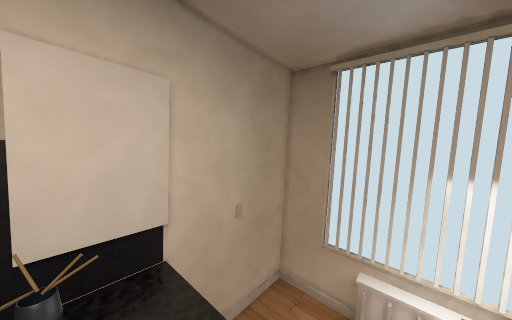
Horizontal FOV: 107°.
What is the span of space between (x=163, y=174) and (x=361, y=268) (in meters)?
2.090

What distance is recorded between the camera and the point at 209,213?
162.8 cm

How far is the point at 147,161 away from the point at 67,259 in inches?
24.19

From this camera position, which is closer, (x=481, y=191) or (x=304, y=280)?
(x=481, y=191)

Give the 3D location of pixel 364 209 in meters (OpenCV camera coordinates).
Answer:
(1.015, 0.463, 1.773)

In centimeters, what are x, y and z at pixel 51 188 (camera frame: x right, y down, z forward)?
(-95.5, 13.3, 88.5)

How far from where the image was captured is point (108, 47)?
1.021m

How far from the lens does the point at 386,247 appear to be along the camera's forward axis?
1.761 meters

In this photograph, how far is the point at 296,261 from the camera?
95.64 inches

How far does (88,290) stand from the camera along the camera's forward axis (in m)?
1.043

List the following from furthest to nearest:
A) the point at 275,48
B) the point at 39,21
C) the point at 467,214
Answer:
1. the point at 275,48
2. the point at 467,214
3. the point at 39,21

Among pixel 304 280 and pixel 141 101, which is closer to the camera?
pixel 141 101

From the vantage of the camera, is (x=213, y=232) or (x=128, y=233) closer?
(x=128, y=233)

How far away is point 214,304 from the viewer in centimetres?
176.3

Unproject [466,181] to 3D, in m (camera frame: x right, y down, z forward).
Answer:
(1.579, 0.161, 1.421)

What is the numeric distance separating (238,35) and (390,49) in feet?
4.545

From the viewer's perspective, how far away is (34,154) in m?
0.836

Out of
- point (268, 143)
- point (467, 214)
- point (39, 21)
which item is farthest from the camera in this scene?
point (268, 143)

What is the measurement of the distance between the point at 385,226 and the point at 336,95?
137.2cm

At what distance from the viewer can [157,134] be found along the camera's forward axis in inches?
48.02

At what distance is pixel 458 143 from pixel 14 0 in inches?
105.33

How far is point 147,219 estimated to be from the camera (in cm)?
121.9

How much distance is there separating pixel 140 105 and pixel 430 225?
2.335 metres
